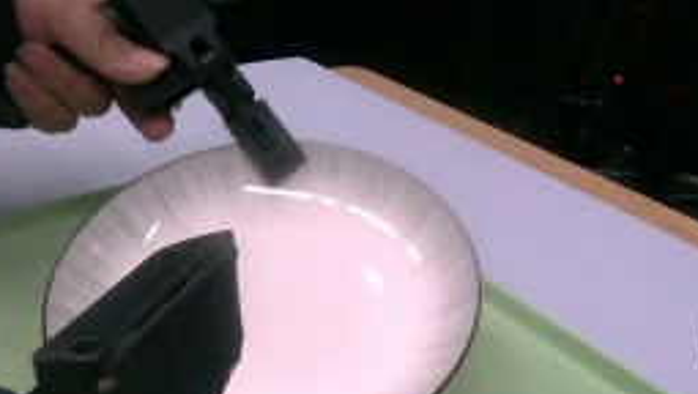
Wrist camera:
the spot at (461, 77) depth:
195 centimeters
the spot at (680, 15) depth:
183 centimeters
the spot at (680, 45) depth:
185 centimeters
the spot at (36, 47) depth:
29 centimeters
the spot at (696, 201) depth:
183 centimeters
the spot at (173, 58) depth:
30 centimeters
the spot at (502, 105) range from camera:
196 centimeters
